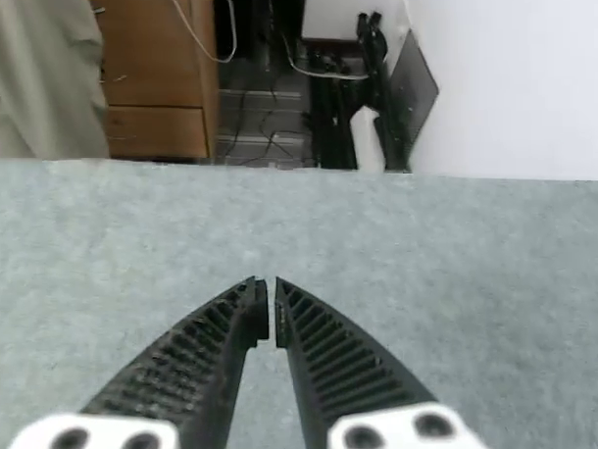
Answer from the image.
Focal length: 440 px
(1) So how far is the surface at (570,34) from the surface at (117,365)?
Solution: Straight-line distance, the surface at (570,34) to the surface at (117,365): 61.6 cm.
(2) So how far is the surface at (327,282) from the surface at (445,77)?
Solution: Straight-line distance, the surface at (327,282) to the surface at (445,77): 57.5 cm.
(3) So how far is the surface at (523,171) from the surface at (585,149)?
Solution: Straight-line distance, the surface at (523,171) to the surface at (585,149): 10.4 cm.
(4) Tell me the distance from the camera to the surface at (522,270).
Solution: The camera sees the surface at (522,270) at a depth of 43.0 cm.
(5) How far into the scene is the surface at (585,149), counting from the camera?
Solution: The camera is separated from the surface at (585,149) by 52.9 cm.
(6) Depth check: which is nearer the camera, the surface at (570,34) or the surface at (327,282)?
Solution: Between the surface at (570,34) and the surface at (327,282), the lens is nearest to the surface at (327,282).
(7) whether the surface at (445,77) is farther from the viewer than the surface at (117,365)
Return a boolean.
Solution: true
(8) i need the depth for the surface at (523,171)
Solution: The depth of the surface at (523,171) is 63.0 cm.
